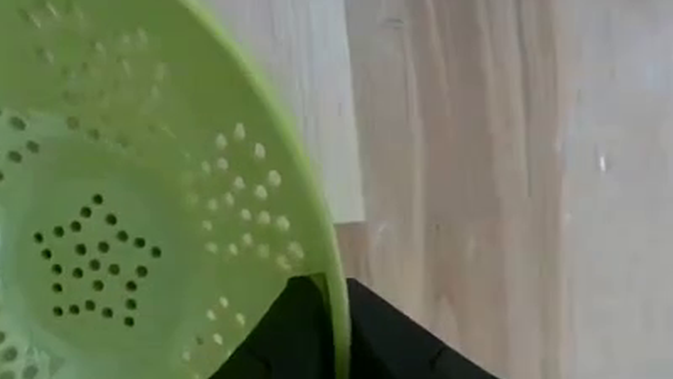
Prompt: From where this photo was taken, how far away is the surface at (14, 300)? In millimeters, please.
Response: Approx. 132 millimeters.

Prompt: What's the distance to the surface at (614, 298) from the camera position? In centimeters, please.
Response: Approx. 15.6 centimeters.

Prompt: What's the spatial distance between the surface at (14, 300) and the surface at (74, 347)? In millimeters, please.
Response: Approx. 20 millimeters.

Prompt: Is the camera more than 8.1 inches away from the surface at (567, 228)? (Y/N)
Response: N.

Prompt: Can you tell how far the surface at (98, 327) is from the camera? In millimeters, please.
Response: Approx. 133 millimeters.

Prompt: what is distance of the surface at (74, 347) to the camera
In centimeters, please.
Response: Approx. 13.3 centimeters.

